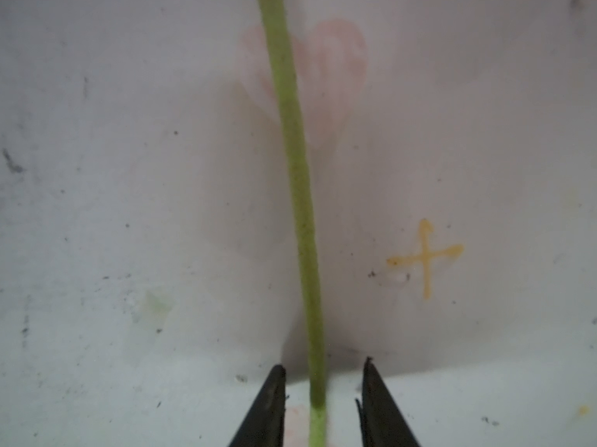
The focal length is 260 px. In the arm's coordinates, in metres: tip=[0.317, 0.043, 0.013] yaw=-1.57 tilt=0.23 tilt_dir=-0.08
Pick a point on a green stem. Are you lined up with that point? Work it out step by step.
Green stem: at (294, 117)
Spot straight below the gripper: (323, 366)
Gap right in the picture ≈ -0.010 m
Gap up in the picture ≈ 0.083 m
Picture right, in the arm's axes = (cos(yaw), sin(yaw)) = (cos(-1.57), sin(-1.57)) = (0.001, -1.000)
Picture up, in the arm's axes = (-sin(yaw), cos(yaw)) = (1.000, 0.001)
Move = gap right · picture right + gap up · picture up = -0.010 · (0.001, -1.000) + 0.083 · (1.000, 0.001) = (0.083, 0.010) m
Target = tip + move = (0.317, 0.043) + (0.083, 0.010) = (0.400, 0.053) m
Length of the move = √(0.083² + 0.010²) = 0.084 m
Lined up (within 0.02 m)? 0.084 ≥ 0.02, so no
